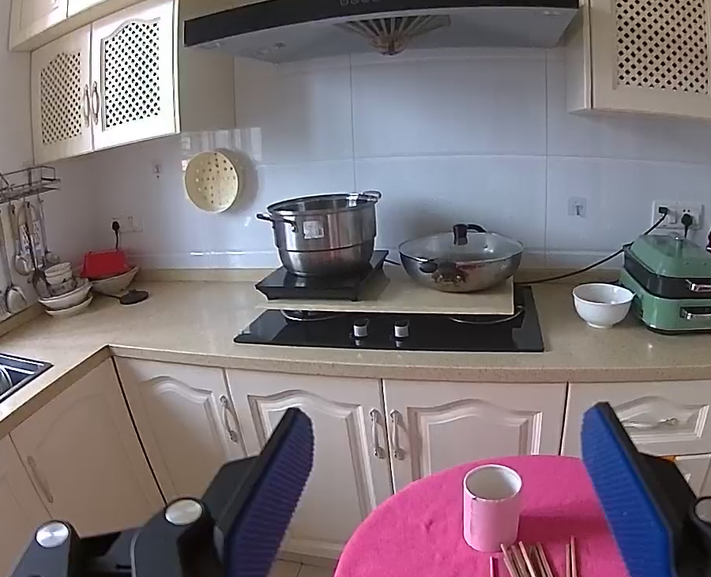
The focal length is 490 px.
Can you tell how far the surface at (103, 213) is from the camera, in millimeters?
About 1860 millimeters
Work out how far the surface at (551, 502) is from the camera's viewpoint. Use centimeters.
About 68.5 centimeters
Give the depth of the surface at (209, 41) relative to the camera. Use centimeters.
About 100.5 centimeters
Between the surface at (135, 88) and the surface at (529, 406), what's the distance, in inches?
About 55.6 inches
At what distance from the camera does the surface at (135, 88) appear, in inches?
About 51.3 inches
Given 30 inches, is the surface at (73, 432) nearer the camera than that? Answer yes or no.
No
